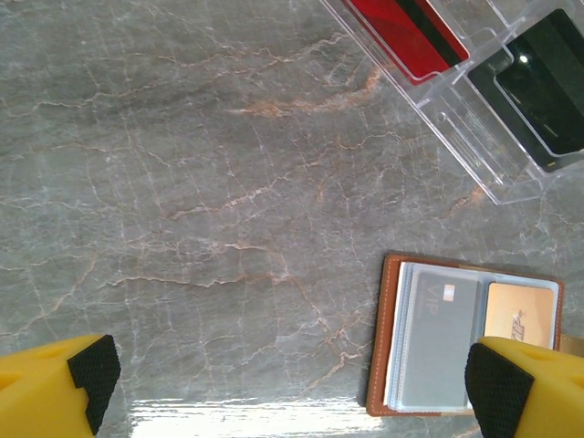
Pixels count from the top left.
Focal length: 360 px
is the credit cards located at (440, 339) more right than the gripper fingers Yes
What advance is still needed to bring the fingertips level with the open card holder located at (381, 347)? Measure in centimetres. About 10.3cm
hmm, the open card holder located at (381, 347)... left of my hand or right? Right
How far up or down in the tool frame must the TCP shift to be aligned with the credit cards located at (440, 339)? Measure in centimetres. Down 10.3cm
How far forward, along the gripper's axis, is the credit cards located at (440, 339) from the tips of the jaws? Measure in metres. About 0.111m
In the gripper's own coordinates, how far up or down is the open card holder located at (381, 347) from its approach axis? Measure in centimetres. Down 10.2cm
